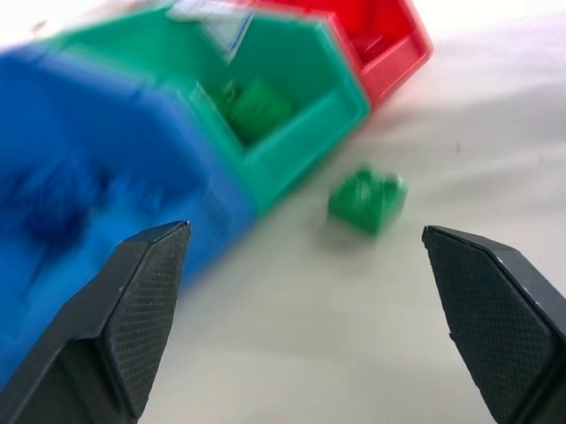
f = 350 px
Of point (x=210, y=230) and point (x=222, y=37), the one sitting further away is point (x=222, y=37).
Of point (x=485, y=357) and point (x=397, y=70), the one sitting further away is point (x=397, y=70).
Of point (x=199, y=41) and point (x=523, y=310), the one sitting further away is point (x=199, y=41).
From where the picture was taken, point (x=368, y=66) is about 254 mm away.
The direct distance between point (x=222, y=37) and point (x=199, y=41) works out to 25 mm.
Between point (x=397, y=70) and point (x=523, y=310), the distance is 256 mm.
